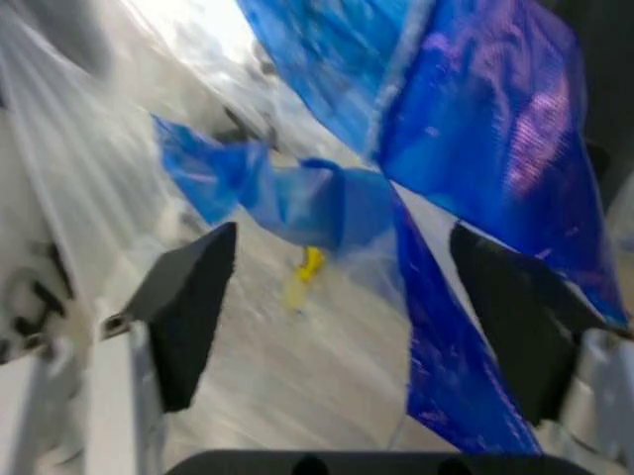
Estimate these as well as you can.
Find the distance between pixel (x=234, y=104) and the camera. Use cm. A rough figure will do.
23 cm

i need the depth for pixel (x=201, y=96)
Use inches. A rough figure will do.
9 in

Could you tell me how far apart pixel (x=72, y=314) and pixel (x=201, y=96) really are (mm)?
135 mm

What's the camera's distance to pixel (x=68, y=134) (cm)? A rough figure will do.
19 cm

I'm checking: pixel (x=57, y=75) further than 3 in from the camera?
yes

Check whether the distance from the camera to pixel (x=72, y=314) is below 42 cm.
yes

